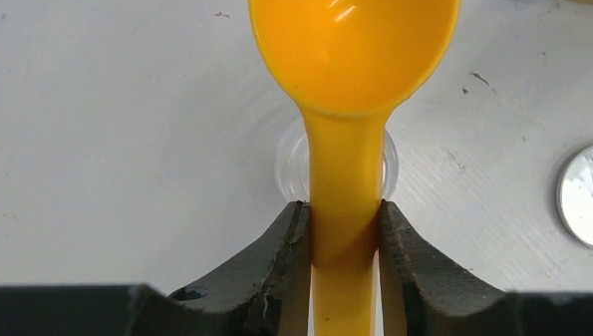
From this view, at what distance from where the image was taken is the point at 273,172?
1.130 feet

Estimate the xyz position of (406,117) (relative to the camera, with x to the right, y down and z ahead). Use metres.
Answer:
(0.087, -0.040, 0.335)

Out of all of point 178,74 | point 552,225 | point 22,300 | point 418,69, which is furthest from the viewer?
point 178,74

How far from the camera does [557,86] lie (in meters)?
0.321

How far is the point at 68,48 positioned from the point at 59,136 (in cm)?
7.1

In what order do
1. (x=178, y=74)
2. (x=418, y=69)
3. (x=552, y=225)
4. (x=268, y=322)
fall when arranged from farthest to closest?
(x=178, y=74), (x=552, y=225), (x=418, y=69), (x=268, y=322)

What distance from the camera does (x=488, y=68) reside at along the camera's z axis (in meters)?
0.329

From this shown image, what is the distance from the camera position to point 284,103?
0.347 m

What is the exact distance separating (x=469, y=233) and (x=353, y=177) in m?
0.234

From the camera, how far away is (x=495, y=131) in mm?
326

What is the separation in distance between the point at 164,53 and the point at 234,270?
0.308 metres

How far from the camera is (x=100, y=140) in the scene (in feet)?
1.188

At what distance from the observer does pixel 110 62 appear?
0.366 meters

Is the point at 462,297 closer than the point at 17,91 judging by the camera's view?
Yes

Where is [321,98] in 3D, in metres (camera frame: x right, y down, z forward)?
(0.007, -0.019, 0.119)

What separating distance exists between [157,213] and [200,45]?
13.8 cm

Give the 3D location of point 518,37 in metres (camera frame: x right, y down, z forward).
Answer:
(0.180, -0.106, 0.328)

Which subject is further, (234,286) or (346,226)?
(346,226)

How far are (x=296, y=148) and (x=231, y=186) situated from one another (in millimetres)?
59

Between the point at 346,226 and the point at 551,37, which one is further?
the point at 551,37

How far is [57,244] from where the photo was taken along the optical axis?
14.19 inches

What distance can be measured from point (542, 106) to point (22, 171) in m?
0.416

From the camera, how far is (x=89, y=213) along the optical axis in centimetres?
35.9
